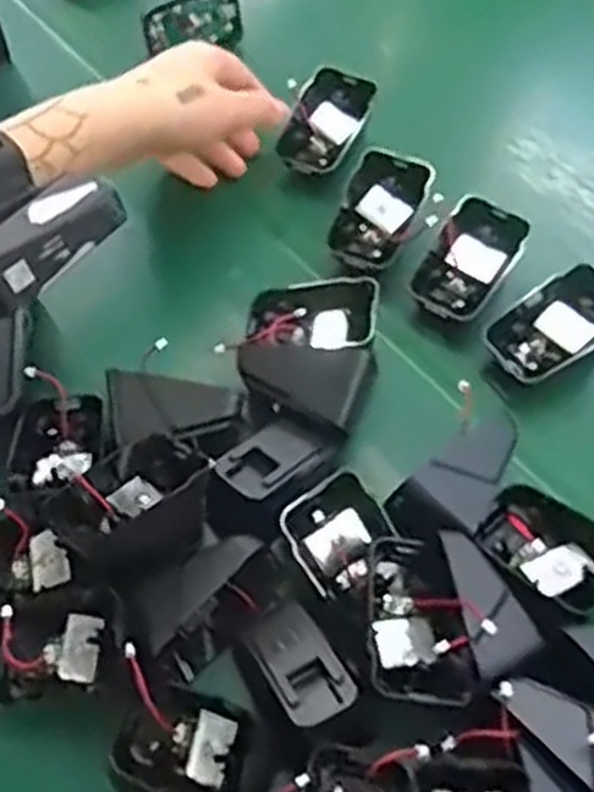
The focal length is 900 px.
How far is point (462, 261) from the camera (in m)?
0.49
